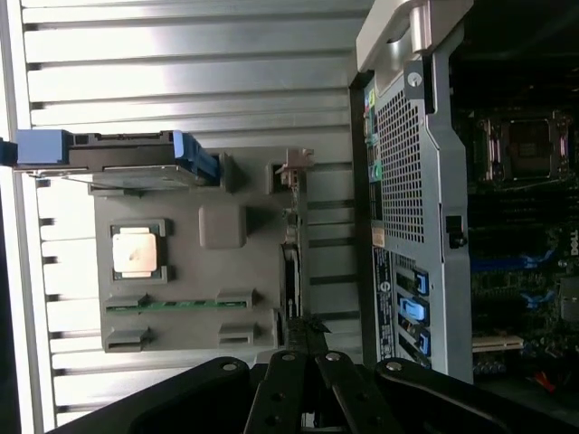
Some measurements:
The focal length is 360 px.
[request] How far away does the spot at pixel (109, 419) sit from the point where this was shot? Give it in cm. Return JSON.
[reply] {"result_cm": 7.5}
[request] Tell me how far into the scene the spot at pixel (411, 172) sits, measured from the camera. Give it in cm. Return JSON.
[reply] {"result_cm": 25.0}
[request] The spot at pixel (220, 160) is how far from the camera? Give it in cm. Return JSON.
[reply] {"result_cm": 32.7}
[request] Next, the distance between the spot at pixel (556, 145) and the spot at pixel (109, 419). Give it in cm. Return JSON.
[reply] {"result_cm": 43.8}
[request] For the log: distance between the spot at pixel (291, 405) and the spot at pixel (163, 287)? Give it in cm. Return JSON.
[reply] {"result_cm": 31.5}
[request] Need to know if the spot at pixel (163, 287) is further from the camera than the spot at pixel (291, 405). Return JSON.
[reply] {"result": true}
